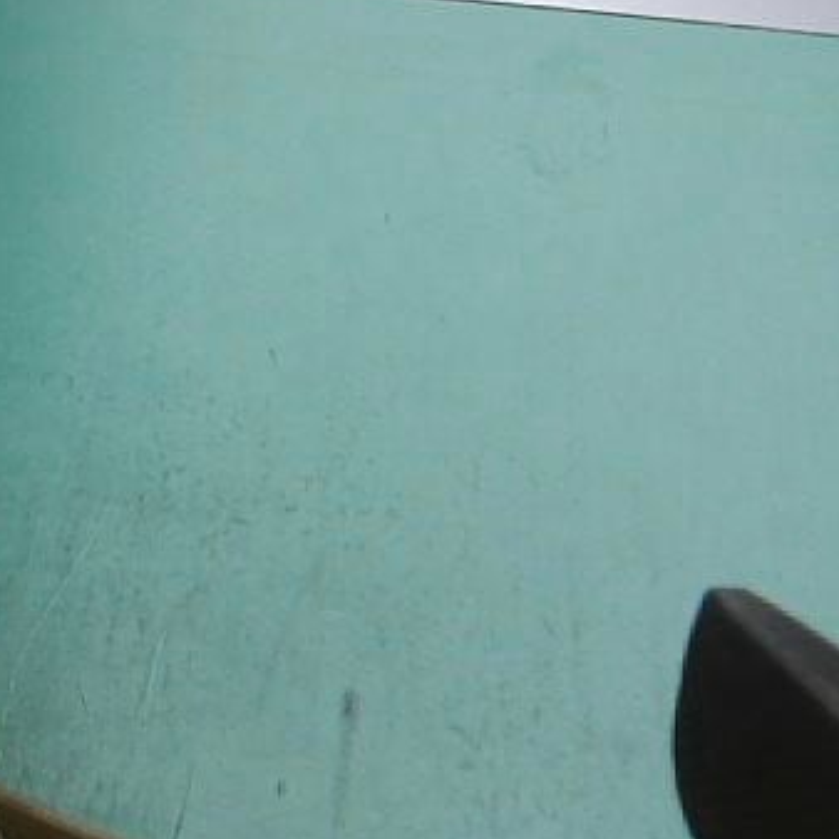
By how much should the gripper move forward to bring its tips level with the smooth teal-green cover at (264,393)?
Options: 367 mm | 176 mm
367 mm
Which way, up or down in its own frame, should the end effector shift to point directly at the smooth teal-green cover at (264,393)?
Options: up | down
down
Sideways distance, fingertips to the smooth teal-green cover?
6 mm right
